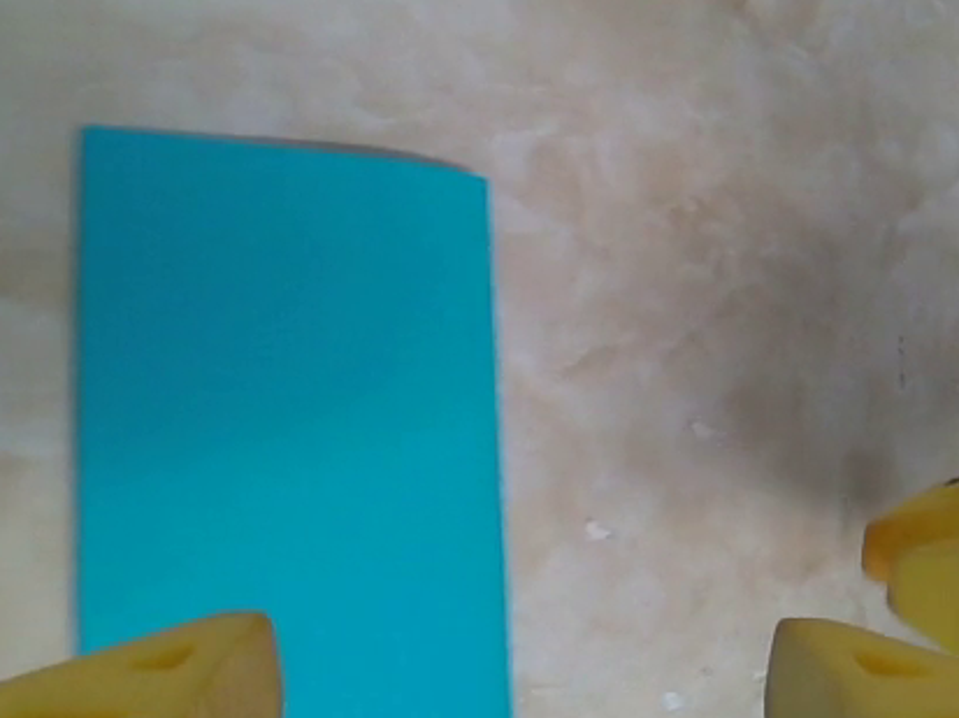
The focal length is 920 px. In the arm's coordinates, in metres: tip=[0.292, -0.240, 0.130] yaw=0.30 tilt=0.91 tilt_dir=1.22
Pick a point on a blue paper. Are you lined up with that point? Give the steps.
Blue paper: pixel (286, 331)
Going straight down, the gripper lands at: (168, 596)
Gap right in the image ≈ 0.021 m
Gap up in the image ≈ 0.057 m
Image right, in the arm's axes = (cos(yaw), sin(yaw)) = (cos(0.30), sin(0.30)) = (0.955, 0.296)
Image up, in the arm's axes = (-sin(yaw), cos(yaw)) = (-0.296, 0.955)
Move = gap right × image right + gap up × image up = 0.021 × (0.955, 0.296) + 0.057 × (-0.296, 0.955) = (0.003, 0.061) m
Goal = tip + move = (0.292, -0.240) + (0.003, 0.061) = (0.295, -0.179) m
Distance to move = √(0.003² + 0.061²) = 0.061 m
Lined up (within 0.02 m)? 0.061 ≥ 0.02, so no
